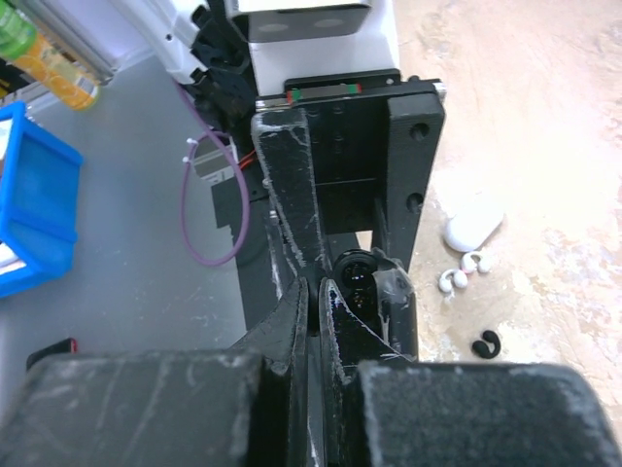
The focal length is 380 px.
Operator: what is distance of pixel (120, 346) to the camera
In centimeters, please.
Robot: approx. 47.6 cm
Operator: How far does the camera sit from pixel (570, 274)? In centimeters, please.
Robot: approx. 35.9 cm
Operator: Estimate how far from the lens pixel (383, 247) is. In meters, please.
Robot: approx. 0.175 m
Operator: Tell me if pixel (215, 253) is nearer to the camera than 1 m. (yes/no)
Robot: yes
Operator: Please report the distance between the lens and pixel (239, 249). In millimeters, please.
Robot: approx. 467 mm
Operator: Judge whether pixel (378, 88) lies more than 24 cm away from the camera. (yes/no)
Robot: no
